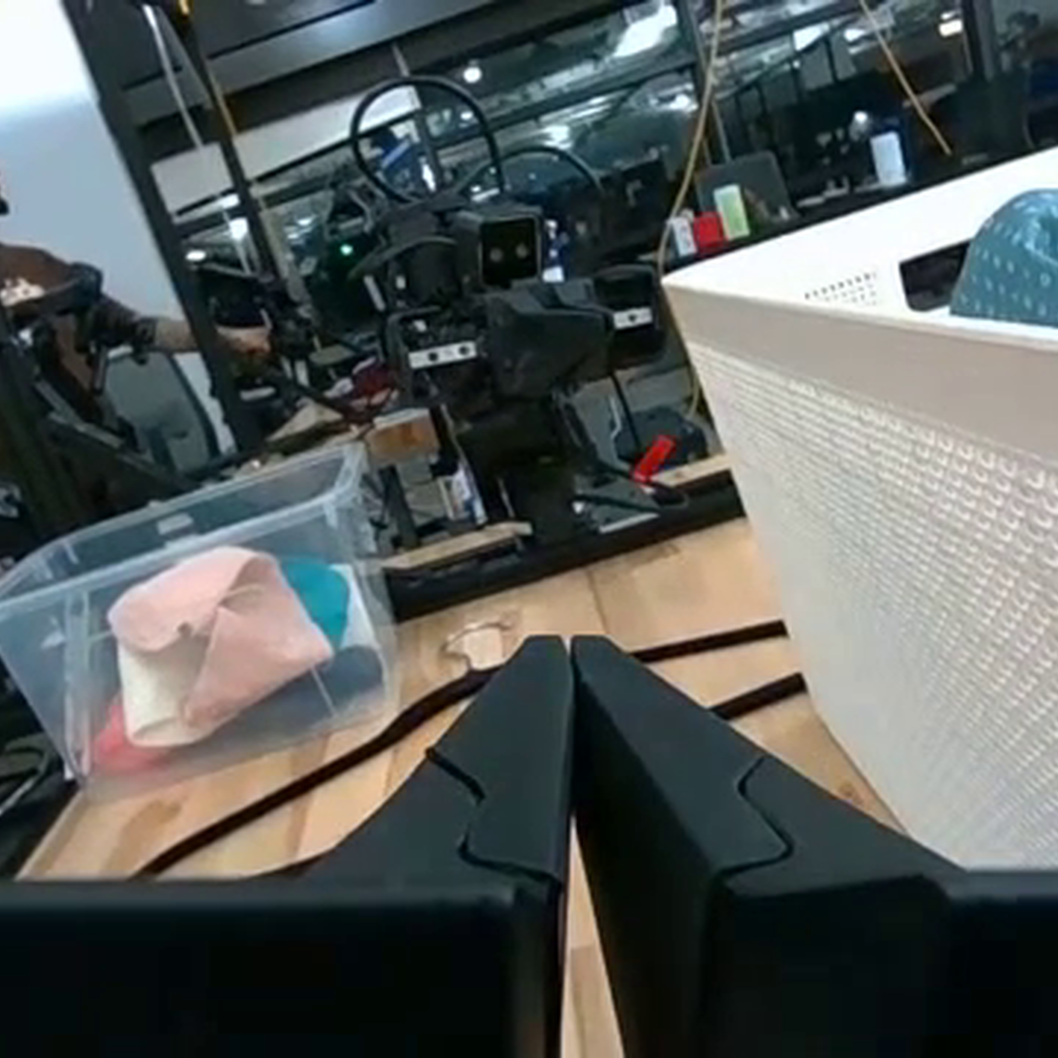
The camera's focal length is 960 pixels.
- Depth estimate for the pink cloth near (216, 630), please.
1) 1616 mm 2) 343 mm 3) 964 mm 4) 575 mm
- 4
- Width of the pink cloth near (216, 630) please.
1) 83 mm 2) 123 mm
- 2
